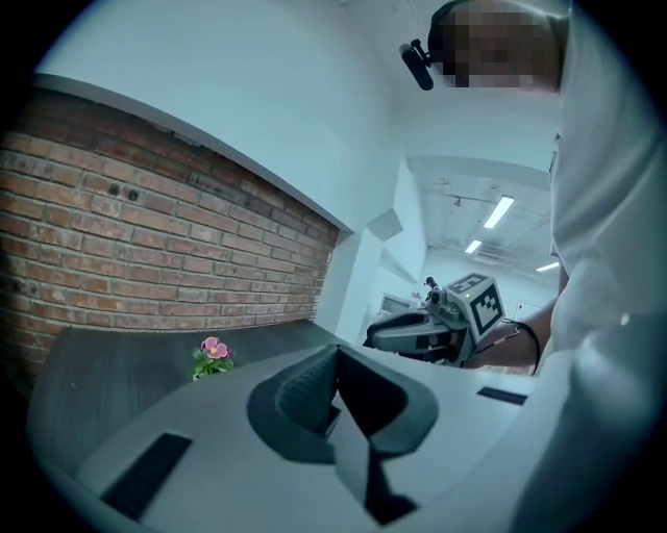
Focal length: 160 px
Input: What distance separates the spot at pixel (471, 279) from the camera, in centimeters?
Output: 19.7 cm
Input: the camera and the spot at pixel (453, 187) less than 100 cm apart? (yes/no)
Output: no
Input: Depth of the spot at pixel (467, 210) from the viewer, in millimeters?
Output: 2604 mm
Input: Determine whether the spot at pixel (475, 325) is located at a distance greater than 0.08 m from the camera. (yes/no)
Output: yes
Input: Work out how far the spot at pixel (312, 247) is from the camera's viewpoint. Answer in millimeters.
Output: 935 mm
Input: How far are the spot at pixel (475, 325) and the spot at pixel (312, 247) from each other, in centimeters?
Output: 86.4 cm
